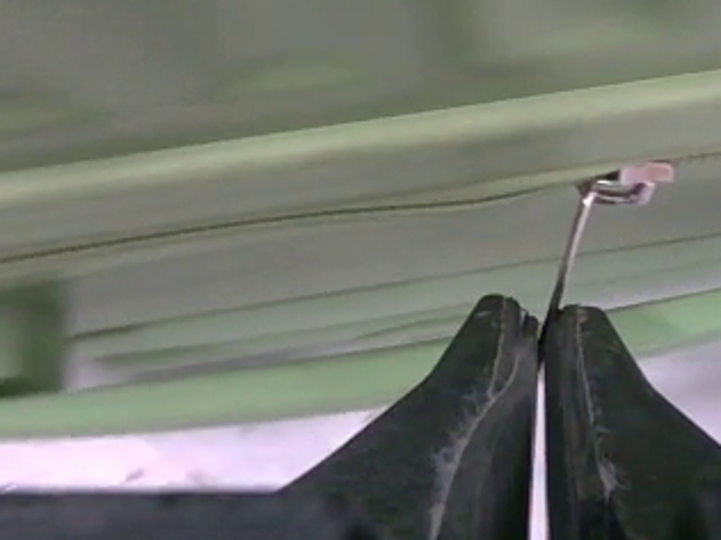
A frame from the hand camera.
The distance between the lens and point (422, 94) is 113 millimeters.
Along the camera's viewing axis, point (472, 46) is 105 millimeters out.
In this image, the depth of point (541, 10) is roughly 101 millimeters.
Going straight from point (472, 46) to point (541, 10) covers 8 millimeters.
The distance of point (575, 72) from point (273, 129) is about 35 millimeters.
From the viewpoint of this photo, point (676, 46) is 111 millimeters away.
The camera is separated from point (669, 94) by 117 millimeters.
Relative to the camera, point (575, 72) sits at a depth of 112 millimeters.
